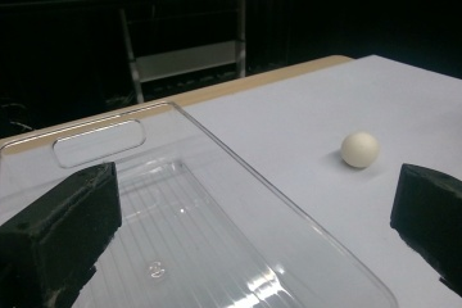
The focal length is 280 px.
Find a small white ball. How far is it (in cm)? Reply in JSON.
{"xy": [359, 150], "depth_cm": 29.6}
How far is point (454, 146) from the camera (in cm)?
35.1
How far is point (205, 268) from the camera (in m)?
0.220
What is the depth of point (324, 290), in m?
0.198
